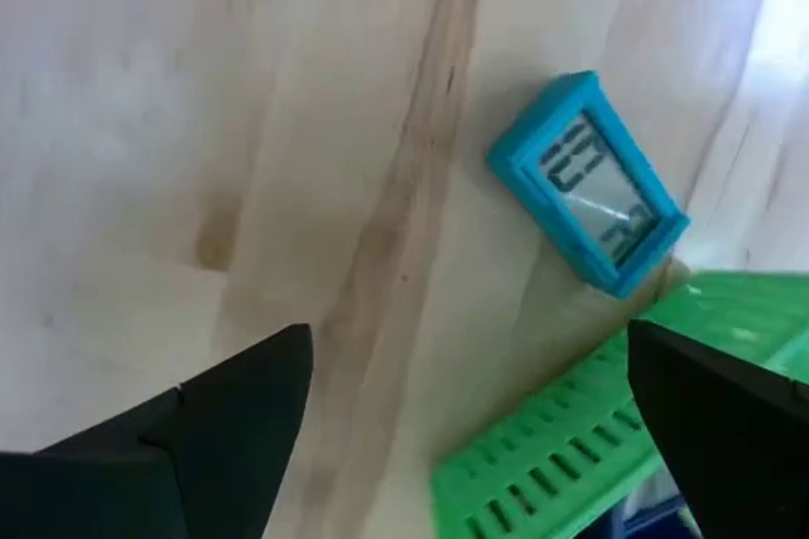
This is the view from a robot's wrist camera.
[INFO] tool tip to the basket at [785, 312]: 9.1 cm
